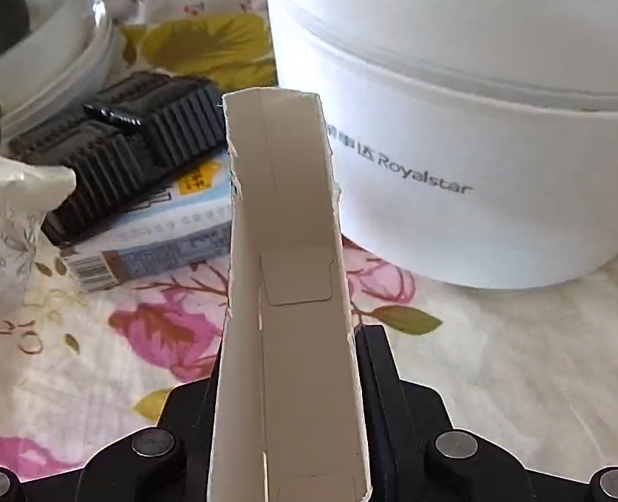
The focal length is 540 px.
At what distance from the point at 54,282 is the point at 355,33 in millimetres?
189

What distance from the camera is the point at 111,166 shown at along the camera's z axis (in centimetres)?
23.3

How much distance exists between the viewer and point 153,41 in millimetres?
375

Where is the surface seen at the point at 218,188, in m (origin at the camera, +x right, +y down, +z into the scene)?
(-0.042, -0.029, 0.248)

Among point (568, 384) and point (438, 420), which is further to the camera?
point (568, 384)

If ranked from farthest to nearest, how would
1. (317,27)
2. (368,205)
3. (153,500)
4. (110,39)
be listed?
(110,39), (368,205), (317,27), (153,500)

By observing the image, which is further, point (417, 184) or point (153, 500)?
point (417, 184)

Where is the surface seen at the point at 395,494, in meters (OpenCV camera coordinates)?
(0.011, 0.031, 0.062)

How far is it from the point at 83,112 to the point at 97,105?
12 millimetres

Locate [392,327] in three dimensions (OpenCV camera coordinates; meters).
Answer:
(0.036, 0.033, 0.231)

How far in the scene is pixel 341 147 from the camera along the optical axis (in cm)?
20.1

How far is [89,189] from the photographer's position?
22.8 cm

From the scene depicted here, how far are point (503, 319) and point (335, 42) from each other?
0.139 m

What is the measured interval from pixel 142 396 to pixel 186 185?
0.327ft

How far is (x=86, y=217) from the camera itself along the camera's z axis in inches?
9.09

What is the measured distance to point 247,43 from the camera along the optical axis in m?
0.371

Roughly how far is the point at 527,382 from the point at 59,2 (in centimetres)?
33.3

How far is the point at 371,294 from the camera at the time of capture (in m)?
0.242

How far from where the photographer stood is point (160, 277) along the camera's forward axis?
0.250 m

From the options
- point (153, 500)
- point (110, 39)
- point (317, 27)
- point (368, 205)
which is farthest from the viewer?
point (110, 39)

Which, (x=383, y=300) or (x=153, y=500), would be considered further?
(x=383, y=300)

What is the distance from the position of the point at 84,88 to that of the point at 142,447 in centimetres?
27.7

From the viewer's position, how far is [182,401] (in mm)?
77
